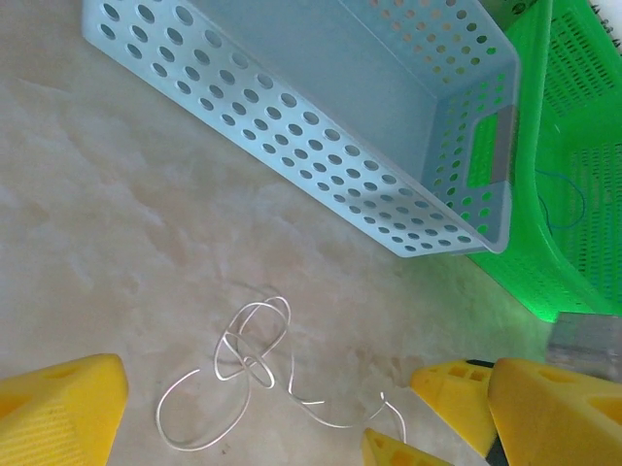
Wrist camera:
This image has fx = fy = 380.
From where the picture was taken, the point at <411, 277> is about 12.7 in away.
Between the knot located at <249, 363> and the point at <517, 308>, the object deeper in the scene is the point at <517, 308>.
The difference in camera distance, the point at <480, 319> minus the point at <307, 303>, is 4.2 in.
